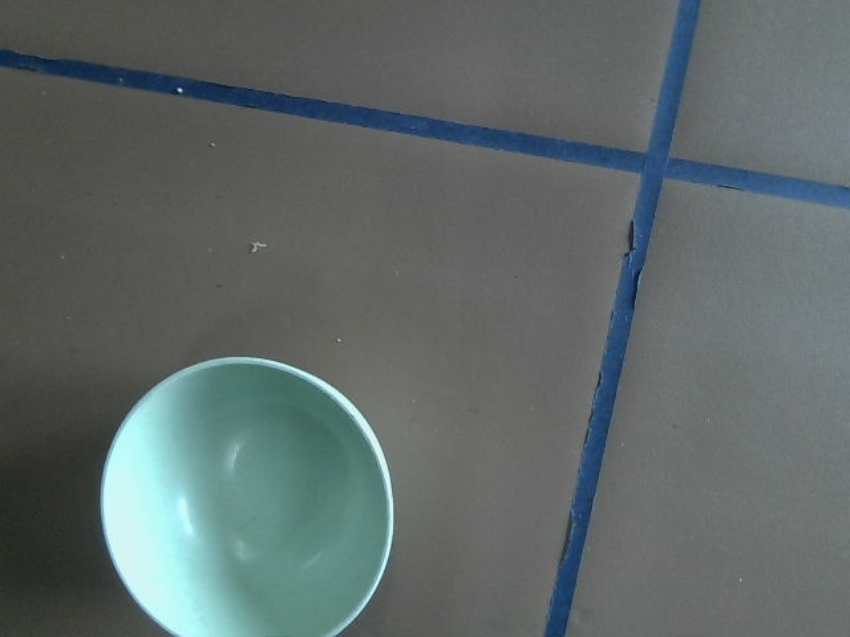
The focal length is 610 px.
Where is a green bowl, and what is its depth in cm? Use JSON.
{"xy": [246, 494], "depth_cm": 31.3}
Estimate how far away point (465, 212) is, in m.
0.310
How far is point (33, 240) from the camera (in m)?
0.338
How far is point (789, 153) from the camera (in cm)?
29.1
